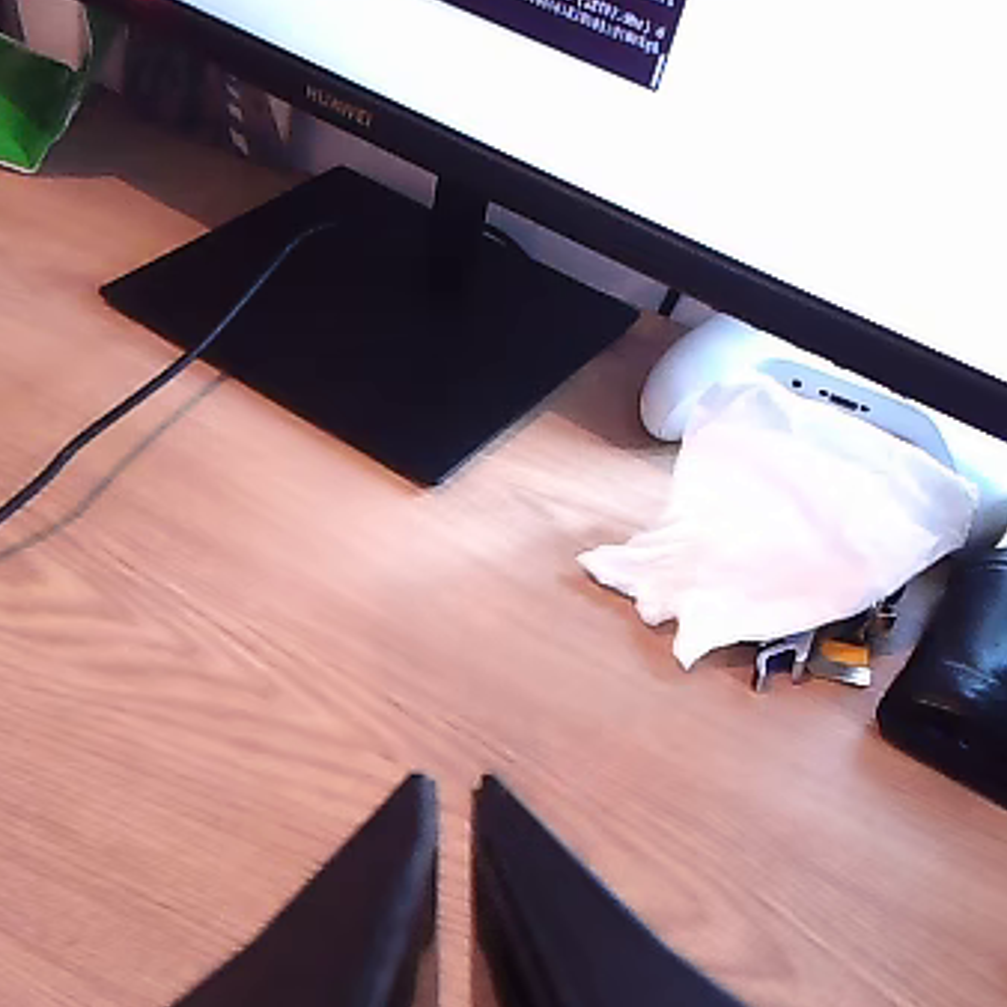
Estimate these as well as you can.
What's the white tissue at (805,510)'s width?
8.9 centimeters
